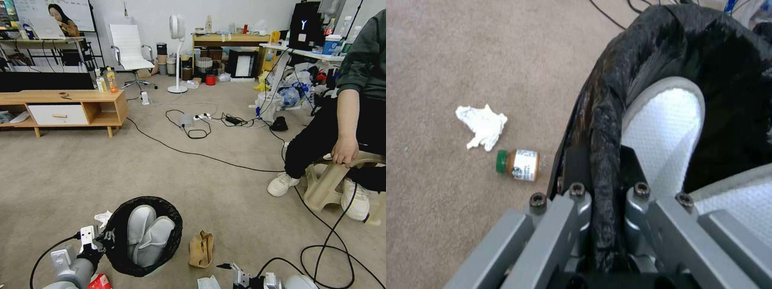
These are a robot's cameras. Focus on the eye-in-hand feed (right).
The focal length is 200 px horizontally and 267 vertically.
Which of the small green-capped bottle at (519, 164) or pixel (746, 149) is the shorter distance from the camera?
pixel (746, 149)

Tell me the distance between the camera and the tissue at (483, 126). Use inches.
18.8

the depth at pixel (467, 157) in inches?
17.8

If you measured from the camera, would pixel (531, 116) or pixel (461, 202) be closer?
pixel (461, 202)

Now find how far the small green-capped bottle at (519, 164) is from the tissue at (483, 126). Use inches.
5.1

